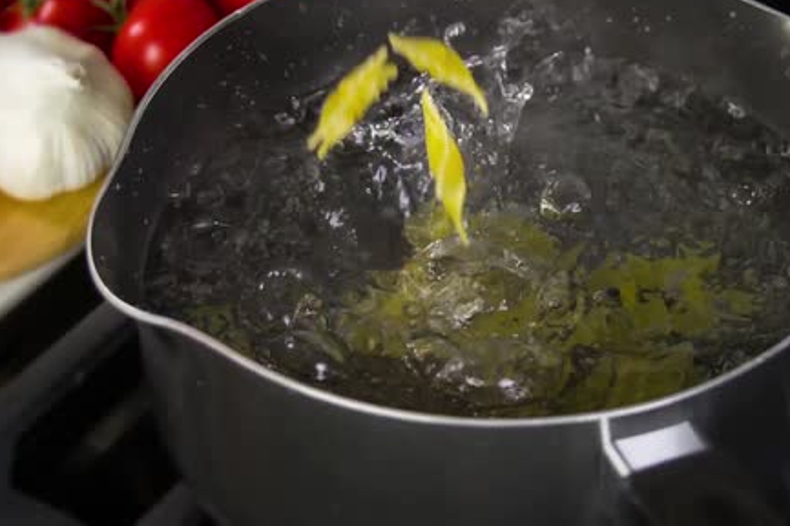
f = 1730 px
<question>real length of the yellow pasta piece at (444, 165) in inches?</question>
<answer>Roughly 1.6 inches.</answer>
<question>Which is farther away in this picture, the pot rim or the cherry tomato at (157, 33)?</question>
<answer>That would be the cherry tomato.</answer>
